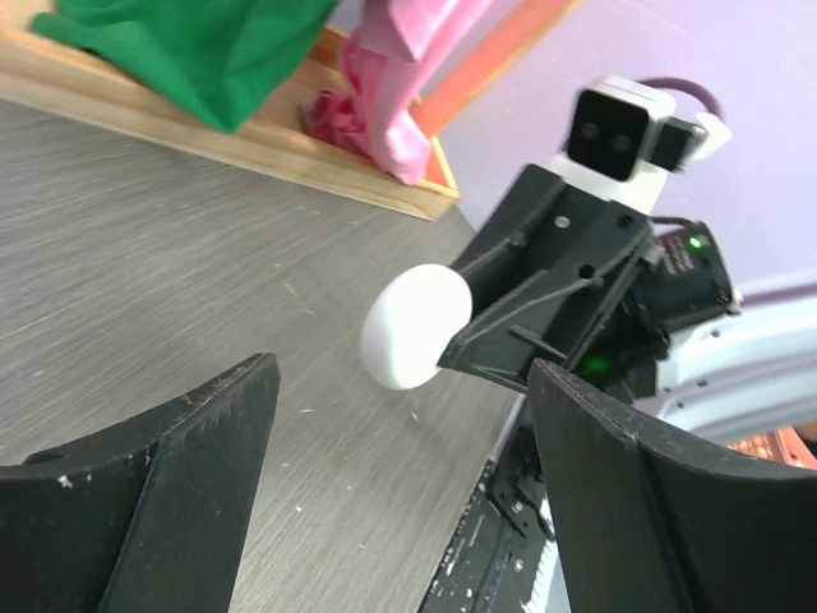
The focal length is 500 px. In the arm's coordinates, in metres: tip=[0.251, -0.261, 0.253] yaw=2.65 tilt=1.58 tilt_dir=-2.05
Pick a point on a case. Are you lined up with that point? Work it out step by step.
Case: pixel (415, 327)
Where the gripper would land if lowered straight down: (139, 537)
Gap right in the image ≈ 0.010 m
Gap up in the image ≈ 0.022 m
Image right, in the arm's axes = (cos(yaw), sin(yaw)) = (cos(2.65), sin(2.65)) = (-0.882, 0.472)
Image up, in the arm's axes = (-sin(yaw), cos(yaw)) = (-0.472, -0.882)
Move = gap right × image right + gap up × image up = 0.010 × (-0.882, 0.472) + 0.022 × (-0.472, -0.882) = (-0.019, -0.015) m
Target = tip + move = (0.251, -0.261) + (-0.019, -0.015) = (0.232, -0.276) m
Length of the move = √((-0.019)² + (-0.015)²) = 0.024 m
Lined up (within 0.02 m)? 0.024 ≥ 0.02, so no
